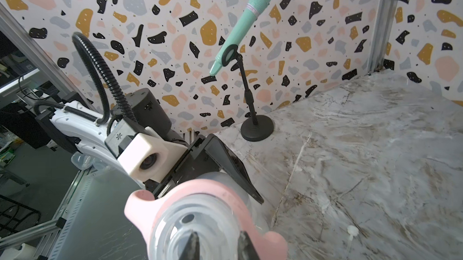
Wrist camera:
The pink handle near column 145, row 209: nearer than 0.091 meters to the end effector's fingertips?
yes
